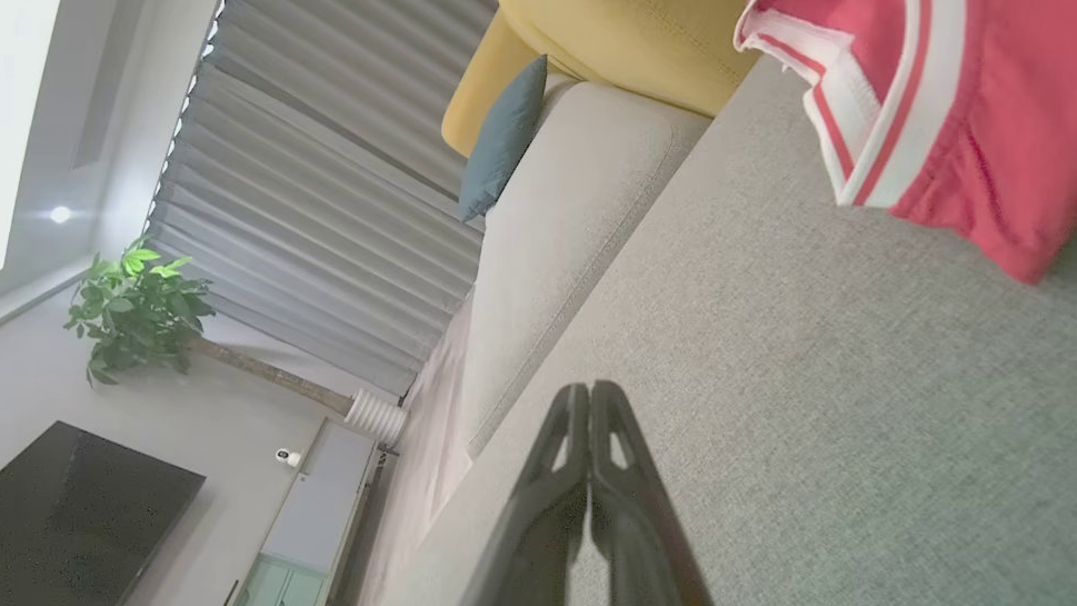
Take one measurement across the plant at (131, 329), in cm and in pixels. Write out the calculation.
True size ≈ 75.5 cm
Opposite edges: (106, 383), (163, 263)
Apparent size = sqrt((163 - 106)^2 + (383 - 263)^2) = 133 px
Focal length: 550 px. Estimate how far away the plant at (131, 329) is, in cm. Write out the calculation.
Depth = focal length * true size / apparent size = 550 * 75.5 / 133 = 312.2 cm
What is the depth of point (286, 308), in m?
4.00
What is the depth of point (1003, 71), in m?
0.14
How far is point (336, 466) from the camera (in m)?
3.01
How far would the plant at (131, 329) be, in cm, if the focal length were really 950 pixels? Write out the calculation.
Depth = focal length * true size / apparent size = 950 * 75.5 / 133 = 539.3 cm
